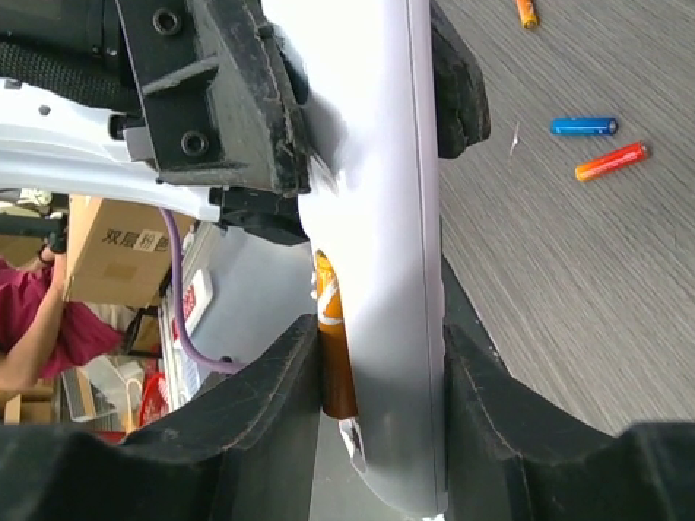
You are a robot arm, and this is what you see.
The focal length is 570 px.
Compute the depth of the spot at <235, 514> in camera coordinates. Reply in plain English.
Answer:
From the lens, the spot at <235, 514> is about 2.7 inches away.
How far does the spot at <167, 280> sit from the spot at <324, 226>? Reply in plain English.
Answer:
The 3D distance between the spot at <324, 226> and the spot at <167, 280> comes to 37.5 inches.
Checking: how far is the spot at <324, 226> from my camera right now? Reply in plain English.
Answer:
Relative to the camera, the spot at <324, 226> sits at a depth of 4.2 inches.
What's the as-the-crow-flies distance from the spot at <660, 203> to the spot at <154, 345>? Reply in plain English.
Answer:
The real-world distance between the spot at <660, 203> and the spot at <154, 345> is approximately 79.4 inches.
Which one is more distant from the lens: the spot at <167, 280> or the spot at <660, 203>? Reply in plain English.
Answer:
Comparing the spot at <167, 280> with the spot at <660, 203>, the object at greater depth is the spot at <167, 280>.
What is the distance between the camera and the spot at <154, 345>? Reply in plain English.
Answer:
Relative to the camera, the spot at <154, 345> sits at a depth of 82.4 inches.
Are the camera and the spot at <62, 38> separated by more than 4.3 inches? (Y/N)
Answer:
Y
